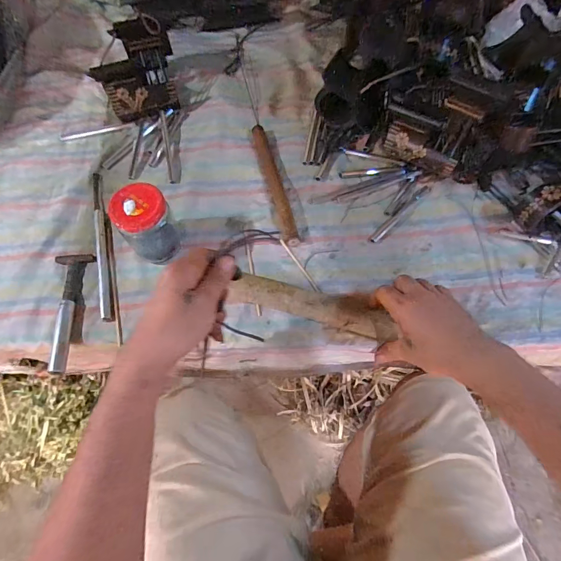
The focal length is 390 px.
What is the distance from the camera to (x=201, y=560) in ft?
1.36

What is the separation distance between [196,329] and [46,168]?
0.43 m

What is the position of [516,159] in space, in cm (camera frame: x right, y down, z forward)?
(32.6, -16.7, 53.7)

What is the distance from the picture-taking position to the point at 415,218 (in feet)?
1.74

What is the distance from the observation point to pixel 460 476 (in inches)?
17.59

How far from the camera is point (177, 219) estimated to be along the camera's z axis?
541 mm

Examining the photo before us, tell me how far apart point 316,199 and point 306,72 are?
0.855 ft

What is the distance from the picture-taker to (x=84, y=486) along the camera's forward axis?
0.28 metres

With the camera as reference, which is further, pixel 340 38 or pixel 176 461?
pixel 340 38

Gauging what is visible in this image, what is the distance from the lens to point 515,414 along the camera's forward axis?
1.082 feet

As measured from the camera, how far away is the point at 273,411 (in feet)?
3.16

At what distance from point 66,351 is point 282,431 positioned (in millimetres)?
612

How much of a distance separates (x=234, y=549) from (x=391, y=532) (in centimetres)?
17.4

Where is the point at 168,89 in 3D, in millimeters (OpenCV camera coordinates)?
(-173, -297, 604)

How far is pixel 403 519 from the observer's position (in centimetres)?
43.8

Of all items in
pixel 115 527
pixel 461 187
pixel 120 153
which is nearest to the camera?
pixel 115 527

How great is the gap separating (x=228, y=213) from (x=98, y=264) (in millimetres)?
188

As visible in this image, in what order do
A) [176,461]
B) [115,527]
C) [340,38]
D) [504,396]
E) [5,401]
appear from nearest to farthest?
1. [115,527]
2. [504,396]
3. [176,461]
4. [340,38]
5. [5,401]

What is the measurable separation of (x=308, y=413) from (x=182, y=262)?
0.65m

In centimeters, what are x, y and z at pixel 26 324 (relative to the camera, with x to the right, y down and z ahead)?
(-32.0, 5.6, 49.0)

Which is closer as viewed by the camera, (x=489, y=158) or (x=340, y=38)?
(x=489, y=158)

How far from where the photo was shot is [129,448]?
1.002ft

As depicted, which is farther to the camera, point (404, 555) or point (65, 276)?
point (65, 276)
